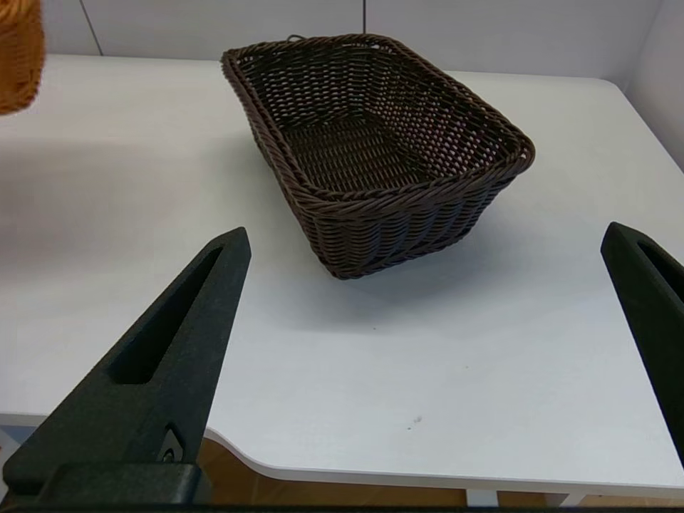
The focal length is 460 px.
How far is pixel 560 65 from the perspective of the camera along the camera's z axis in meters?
0.70

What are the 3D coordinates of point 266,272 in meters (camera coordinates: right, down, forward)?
(-0.064, 0.014, 0.405)

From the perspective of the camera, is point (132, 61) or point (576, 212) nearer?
point (576, 212)

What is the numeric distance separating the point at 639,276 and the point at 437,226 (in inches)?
10.64

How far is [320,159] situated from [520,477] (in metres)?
0.37

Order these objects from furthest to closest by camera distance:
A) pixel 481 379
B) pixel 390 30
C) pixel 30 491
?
1. pixel 390 30
2. pixel 481 379
3. pixel 30 491

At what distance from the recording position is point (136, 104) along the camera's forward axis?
2.182 ft

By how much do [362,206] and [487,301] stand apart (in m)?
0.14

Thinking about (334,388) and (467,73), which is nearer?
(334,388)

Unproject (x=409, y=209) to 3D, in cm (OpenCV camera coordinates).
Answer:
(4.8, -3.3, 32.2)

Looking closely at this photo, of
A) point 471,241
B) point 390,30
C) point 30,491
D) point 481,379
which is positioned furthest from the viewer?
point 390,30

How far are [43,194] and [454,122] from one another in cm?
42.7

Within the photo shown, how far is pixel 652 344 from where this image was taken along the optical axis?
95 millimetres

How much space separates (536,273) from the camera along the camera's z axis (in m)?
0.39

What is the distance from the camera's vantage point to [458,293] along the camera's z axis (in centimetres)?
37.7

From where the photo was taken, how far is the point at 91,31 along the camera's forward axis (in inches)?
30.05

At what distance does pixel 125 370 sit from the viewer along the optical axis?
0.09m

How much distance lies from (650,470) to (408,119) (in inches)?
15.29

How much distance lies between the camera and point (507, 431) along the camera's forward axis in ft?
0.94

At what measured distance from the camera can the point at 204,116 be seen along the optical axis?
0.63 m

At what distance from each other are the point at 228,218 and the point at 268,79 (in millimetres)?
169

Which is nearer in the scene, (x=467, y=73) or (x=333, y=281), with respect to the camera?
(x=333, y=281)

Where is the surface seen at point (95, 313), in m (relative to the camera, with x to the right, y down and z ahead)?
(-0.192, 0.045, 0.378)
